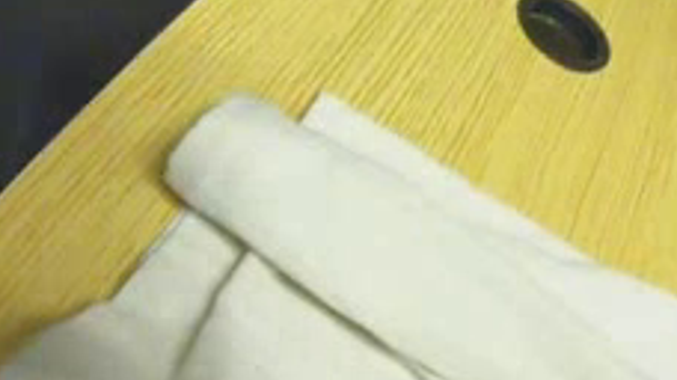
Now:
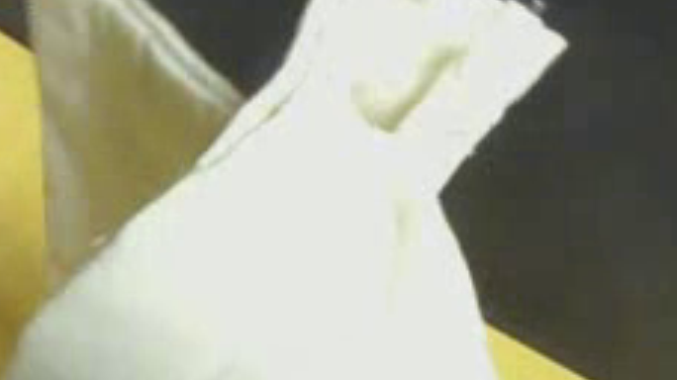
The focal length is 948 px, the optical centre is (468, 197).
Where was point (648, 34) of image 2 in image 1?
out of view
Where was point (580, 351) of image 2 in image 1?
out of view
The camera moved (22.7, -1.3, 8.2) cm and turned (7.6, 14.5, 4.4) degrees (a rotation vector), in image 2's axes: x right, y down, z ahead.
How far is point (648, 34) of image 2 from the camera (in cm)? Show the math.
Same point in image 1: out of view, so can't triangulate
Depth: about 42.9 cm
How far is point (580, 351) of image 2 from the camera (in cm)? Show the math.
Same point in image 1: out of view, so can't triangulate
Depth: about 61.9 cm
